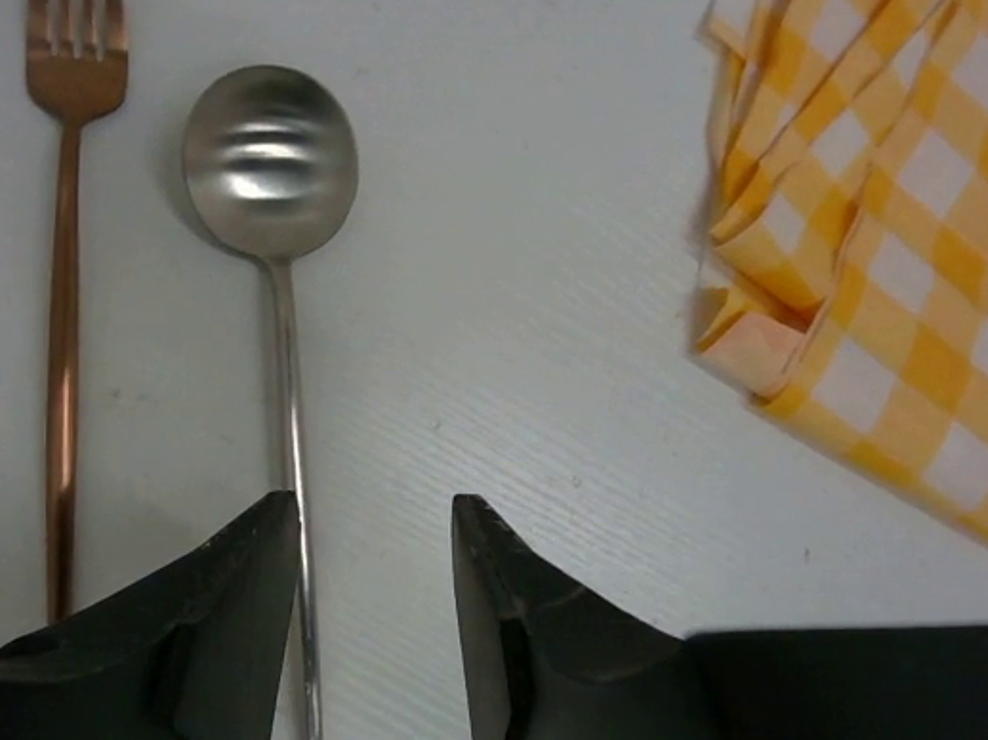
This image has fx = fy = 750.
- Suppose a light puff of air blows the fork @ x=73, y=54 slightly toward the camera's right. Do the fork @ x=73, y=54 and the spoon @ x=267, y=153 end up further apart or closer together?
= closer together
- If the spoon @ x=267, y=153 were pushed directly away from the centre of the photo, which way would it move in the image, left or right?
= left
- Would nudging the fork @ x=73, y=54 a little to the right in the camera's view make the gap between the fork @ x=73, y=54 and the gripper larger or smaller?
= smaller
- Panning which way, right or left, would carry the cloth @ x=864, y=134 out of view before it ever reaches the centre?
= left
